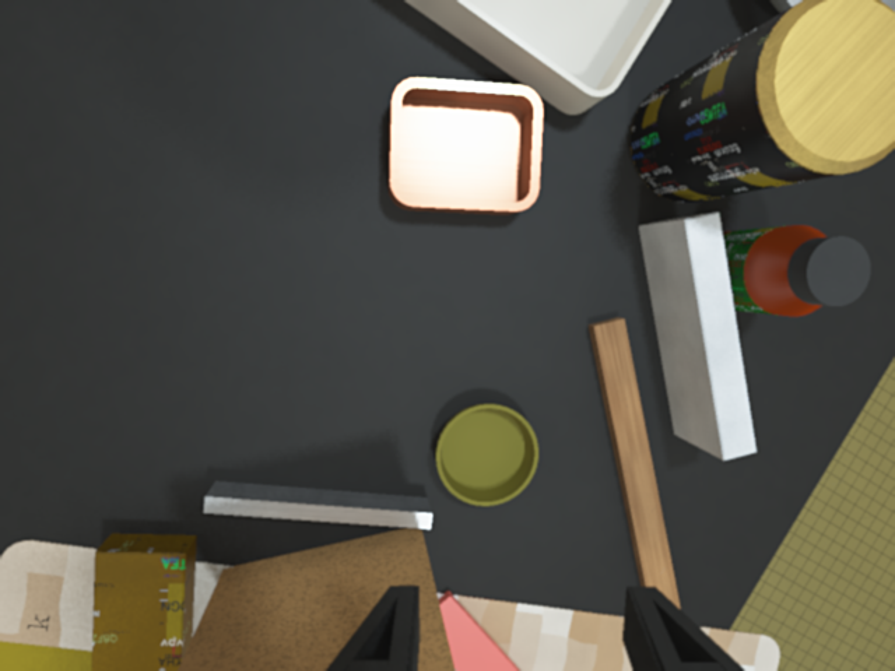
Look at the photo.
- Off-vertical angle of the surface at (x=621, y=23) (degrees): 90
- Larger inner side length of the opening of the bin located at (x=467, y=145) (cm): 6.5
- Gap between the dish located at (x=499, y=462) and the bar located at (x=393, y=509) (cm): 1.4
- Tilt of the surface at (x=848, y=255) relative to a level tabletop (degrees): 0
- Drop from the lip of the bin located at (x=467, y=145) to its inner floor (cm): 2.1
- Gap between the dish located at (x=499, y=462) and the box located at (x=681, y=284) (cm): 8.2
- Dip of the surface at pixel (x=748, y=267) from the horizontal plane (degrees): 89
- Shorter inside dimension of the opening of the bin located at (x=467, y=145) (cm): 5.2
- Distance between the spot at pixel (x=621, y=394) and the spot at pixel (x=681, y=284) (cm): 7.0
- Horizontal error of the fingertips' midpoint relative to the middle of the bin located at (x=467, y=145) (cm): 11.4
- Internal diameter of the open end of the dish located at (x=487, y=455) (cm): 5.1
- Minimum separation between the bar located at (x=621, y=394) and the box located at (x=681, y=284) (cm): 2.0
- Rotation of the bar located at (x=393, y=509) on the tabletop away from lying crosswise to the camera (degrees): 7
